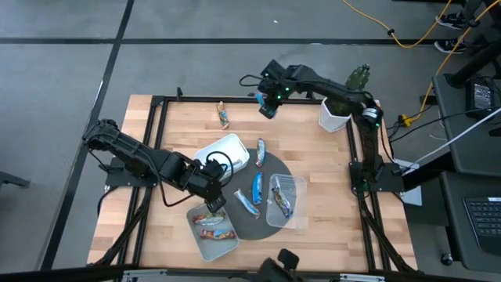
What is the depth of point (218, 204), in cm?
71.9
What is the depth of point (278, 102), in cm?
92.5
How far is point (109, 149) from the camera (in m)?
0.735
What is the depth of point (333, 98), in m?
0.753
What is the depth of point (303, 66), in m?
0.780
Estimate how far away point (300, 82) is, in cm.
76.6
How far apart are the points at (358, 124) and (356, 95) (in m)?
0.088
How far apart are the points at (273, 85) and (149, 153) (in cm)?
49.4
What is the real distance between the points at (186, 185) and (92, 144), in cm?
27.3
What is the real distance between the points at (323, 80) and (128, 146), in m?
0.579
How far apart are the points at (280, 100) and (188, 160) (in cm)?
43.1
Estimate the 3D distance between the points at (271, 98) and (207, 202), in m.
0.443
